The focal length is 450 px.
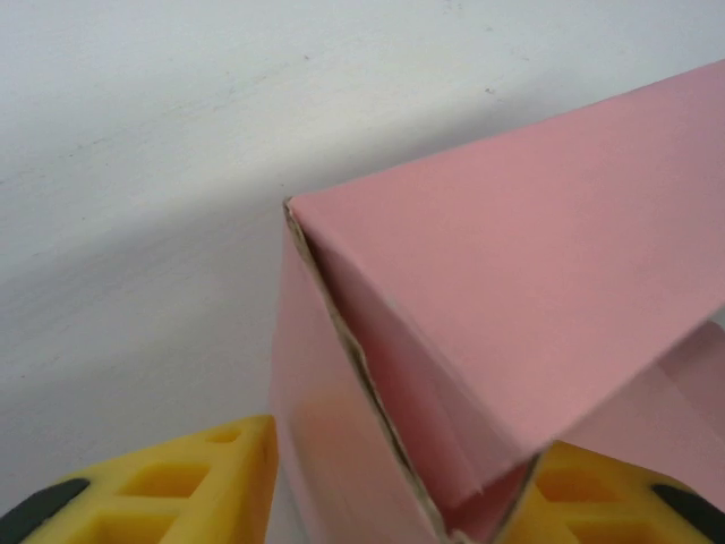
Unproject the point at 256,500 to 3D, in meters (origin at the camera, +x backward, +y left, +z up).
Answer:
(-0.079, 0.018, -0.041)

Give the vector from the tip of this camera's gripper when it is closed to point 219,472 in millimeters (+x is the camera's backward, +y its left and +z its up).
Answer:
(26, 23, 4)

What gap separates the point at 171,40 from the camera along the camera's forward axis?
0.196 m

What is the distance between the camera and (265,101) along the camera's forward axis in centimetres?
19.3

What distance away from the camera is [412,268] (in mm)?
68

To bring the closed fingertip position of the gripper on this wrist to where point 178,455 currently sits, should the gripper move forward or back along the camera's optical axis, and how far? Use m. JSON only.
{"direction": "back", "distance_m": 0.020}

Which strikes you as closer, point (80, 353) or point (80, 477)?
point (80, 477)

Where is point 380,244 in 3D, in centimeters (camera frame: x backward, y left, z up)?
(-6.9, -0.3, 0.4)

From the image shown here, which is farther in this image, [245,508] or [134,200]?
[134,200]

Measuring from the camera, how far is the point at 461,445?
0.060m

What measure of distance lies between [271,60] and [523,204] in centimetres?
16.4

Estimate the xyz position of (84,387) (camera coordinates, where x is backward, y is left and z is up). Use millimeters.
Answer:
(-129, 81, -34)

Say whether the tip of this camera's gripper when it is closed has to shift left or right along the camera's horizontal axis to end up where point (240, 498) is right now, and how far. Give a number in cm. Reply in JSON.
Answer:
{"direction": "left", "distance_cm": 2.1}

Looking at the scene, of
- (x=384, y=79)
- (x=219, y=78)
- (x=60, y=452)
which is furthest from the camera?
(x=384, y=79)

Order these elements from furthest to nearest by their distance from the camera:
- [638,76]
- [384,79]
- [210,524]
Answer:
1. [638,76]
2. [384,79]
3. [210,524]

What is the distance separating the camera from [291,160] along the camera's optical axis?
0.182 meters

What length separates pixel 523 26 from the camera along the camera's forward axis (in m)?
0.266

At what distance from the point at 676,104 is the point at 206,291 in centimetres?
14.6

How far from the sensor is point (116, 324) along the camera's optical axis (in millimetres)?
139

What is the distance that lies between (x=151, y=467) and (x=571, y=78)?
0.914 feet

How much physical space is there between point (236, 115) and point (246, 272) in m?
0.073

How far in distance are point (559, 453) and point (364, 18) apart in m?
0.232

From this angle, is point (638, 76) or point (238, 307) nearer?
point (238, 307)

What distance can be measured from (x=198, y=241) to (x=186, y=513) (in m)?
0.114

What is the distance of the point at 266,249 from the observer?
0.162 metres

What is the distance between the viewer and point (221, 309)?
14.9 centimetres

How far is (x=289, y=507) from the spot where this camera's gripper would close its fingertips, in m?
0.053
